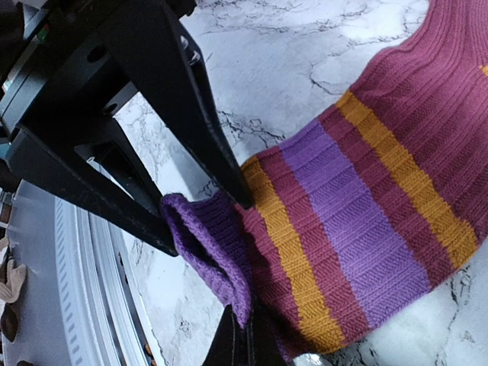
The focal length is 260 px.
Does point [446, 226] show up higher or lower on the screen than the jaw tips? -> higher
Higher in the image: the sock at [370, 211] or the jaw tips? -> the sock at [370, 211]
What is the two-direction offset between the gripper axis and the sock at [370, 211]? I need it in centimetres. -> 4.6 cm to the right, then 4.1 cm up
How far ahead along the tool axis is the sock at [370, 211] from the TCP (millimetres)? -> 10 mm
